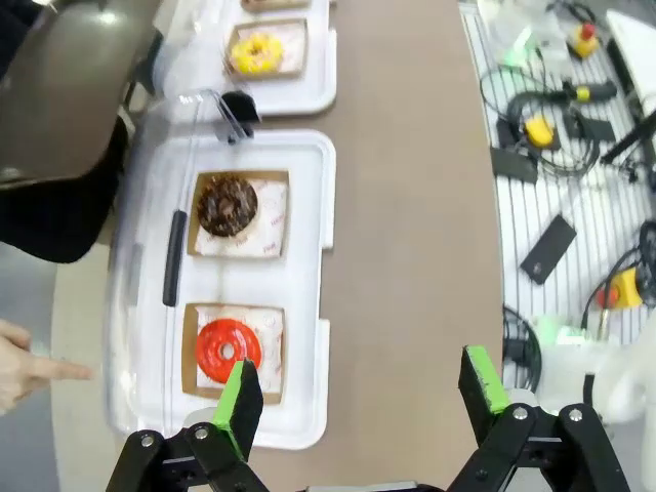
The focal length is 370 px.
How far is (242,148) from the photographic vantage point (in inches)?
21.50

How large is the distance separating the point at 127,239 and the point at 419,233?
0.438m

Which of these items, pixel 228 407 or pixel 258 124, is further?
pixel 258 124

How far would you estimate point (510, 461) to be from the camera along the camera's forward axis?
0.071 metres

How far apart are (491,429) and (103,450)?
6.046 ft

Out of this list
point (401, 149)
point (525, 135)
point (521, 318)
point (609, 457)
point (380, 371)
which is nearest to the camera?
point (609, 457)

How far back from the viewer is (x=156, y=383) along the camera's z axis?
0.493 meters

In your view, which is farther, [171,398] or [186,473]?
[171,398]

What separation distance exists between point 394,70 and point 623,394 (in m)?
0.617

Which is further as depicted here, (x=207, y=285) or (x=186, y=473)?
(x=207, y=285)

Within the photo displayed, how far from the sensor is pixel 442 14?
0.614 metres

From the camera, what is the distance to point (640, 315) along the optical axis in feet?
1.917

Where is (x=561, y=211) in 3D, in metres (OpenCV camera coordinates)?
(0.483, -0.080, 0.659)

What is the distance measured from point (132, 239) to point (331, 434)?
410 mm

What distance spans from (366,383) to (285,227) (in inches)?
9.63

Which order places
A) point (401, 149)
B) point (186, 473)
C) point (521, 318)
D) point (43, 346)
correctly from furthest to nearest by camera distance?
point (43, 346)
point (521, 318)
point (401, 149)
point (186, 473)

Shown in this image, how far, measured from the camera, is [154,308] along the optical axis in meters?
0.513

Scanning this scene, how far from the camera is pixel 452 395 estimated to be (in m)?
0.469

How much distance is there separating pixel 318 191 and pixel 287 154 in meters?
0.076

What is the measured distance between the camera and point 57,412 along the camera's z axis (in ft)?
4.452

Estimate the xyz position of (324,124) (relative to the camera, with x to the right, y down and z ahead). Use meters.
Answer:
(-0.004, -0.200, 0.567)

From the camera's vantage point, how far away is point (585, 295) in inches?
24.27

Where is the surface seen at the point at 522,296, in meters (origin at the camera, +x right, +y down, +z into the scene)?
(0.364, 0.086, 0.625)
